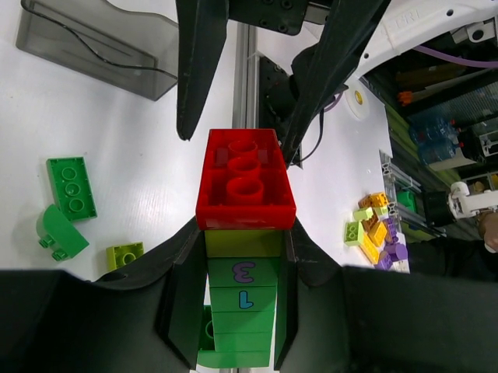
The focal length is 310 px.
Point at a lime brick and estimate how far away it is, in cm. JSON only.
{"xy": [223, 244], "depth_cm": 11.7}
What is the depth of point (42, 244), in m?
0.266
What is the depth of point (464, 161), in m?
3.943
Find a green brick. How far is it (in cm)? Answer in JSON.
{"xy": [71, 189], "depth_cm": 29.7}
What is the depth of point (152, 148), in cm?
38.0
